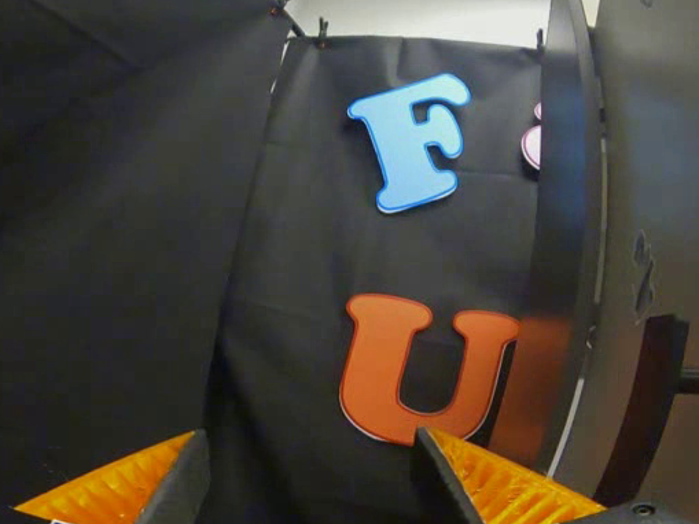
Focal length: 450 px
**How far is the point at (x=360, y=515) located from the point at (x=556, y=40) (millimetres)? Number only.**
929

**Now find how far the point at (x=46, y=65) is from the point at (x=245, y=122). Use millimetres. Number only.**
456

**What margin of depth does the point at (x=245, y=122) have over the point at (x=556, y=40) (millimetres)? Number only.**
415

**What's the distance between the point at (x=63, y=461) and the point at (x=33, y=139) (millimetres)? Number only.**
554

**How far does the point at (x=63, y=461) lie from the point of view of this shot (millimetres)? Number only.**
517

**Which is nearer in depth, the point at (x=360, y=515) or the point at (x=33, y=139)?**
point at (x=33, y=139)

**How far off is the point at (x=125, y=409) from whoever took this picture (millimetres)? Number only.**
628

